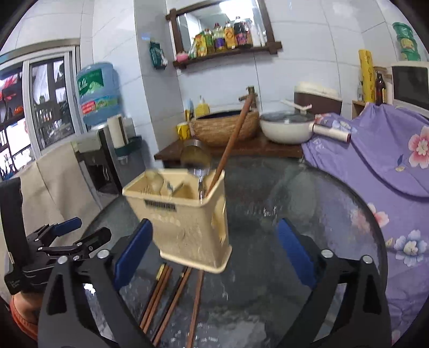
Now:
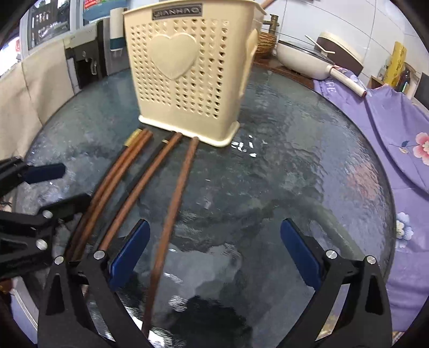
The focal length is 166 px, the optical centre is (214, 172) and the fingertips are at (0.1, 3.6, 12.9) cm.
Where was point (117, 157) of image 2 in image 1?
[153, 288]
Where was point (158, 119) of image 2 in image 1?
[173, 255]
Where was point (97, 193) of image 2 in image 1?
[146, 312]
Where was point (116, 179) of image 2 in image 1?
[156, 304]
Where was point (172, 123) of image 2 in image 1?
[183, 259]
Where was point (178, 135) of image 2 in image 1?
[189, 268]
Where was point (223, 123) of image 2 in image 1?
[217, 259]
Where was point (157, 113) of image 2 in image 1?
[171, 253]
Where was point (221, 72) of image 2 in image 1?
[202, 240]
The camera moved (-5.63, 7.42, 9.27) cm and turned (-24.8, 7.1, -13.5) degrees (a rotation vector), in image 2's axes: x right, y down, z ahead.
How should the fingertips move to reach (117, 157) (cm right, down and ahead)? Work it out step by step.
In image 1: (153, 288)
Lens distortion: too large to triangulate
Estimated depth: about 16.3 cm
Right of the camera: about -10.9 cm
Down from the camera: about -1.7 cm
From the fingertips = (right, down, depth) - fingertips = (-10.9, -1.7, 16.3) - (0.1, 3.6, 12.9) = (-11.0, -5.3, 3.4) cm
Is that point where the fingertips would close? no
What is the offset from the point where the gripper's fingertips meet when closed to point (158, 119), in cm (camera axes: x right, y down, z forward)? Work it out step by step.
In image 1: (173, 255)
Lens distortion: too large to triangulate
Estimated depth: about 19.7 cm
Right of the camera: about -7.2 cm
Down from the camera: about -6.8 cm
From the fingertips = (right, down, depth) - fingertips = (-7.2, -6.8, 19.7) - (0.1, 3.6, 12.9) = (-7.3, -10.4, 6.8) cm
Is that point where the fingertips would close? no
